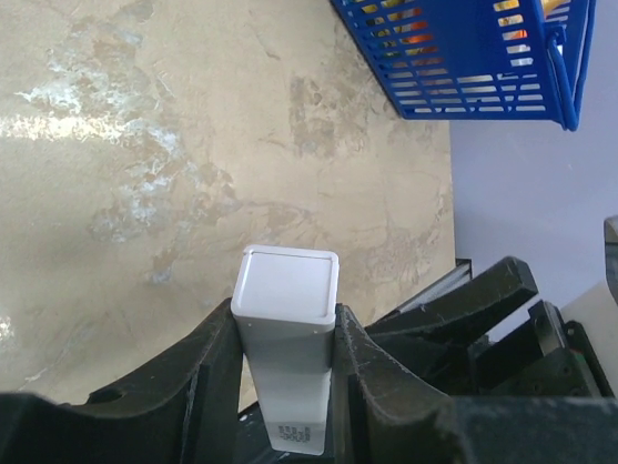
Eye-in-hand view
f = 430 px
**Which of these is closer to the viewer: the spot at (40, 168) or the spot at (236, 250)? Tell me briefly.**
The spot at (40, 168).

**Of the spot at (171, 298) and the spot at (465, 3), which sits deeper in the scene? Answer in a sentence.**
The spot at (465, 3) is deeper.

**distance from camera to the spot at (200, 22)? A rough figure will do. Tell me briefly.**
Around 34 cm.

**From the spot at (171, 298), how far is the spot at (200, 22)? A rough figure will do. Tell me briefly.**
Best guess: 22 cm.

**What is the distance between the camera and the spot at (195, 296)? A rough figure will do. Answer in a sentence.**
I'd estimate 34 cm.

**Find the distance between the spot at (245, 30) and the camera. A rough figure will do. Answer in a sentence.**
It's 38 cm away.

